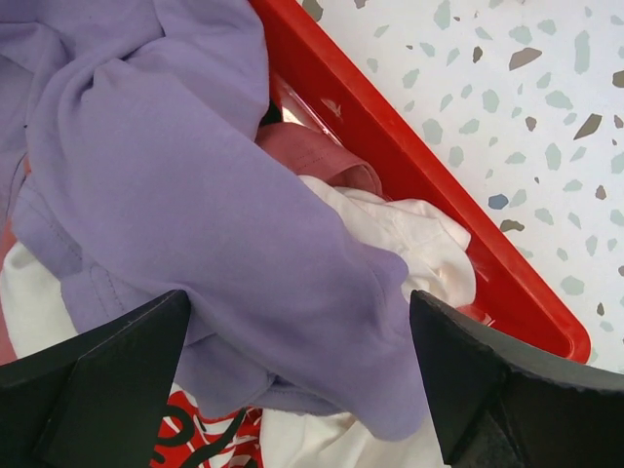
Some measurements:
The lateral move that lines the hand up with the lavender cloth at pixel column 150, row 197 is 2.5 inches left.
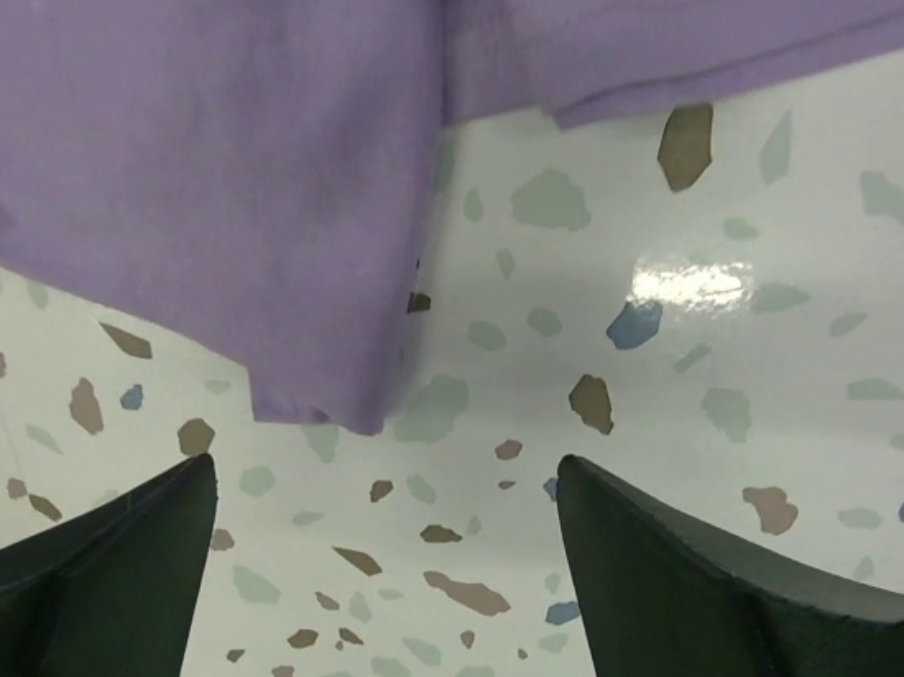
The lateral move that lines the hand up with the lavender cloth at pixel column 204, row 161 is 1.9 inches left.
